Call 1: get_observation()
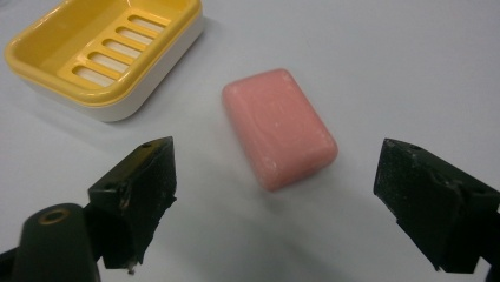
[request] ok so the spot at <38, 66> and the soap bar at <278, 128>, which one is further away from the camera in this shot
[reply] The spot at <38, 66>
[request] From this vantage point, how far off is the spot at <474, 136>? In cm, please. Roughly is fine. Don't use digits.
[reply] Twenty centimetres
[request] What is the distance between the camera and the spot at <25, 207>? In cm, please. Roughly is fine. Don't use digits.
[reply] Sixteen centimetres
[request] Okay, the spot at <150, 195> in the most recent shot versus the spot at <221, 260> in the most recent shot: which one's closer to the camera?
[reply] The spot at <150, 195> in the most recent shot
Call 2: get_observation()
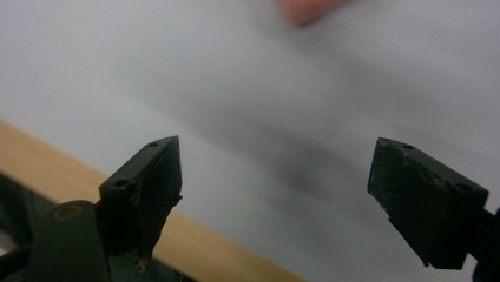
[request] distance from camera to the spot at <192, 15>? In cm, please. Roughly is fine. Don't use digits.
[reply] Fourteen centimetres
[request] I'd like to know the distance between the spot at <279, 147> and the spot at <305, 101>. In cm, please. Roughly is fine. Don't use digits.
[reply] Three centimetres
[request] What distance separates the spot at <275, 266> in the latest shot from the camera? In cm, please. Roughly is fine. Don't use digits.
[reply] Fifteen centimetres
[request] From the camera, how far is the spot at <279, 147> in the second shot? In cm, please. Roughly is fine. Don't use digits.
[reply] Fifteen centimetres
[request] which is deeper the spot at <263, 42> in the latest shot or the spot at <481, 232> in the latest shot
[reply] The spot at <263, 42> in the latest shot
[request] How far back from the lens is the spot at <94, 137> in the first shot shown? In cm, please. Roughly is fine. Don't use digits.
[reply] Nineteen centimetres
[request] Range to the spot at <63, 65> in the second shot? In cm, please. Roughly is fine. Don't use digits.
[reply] Fifteen centimetres
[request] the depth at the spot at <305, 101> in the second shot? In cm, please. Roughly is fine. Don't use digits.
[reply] Fourteen centimetres
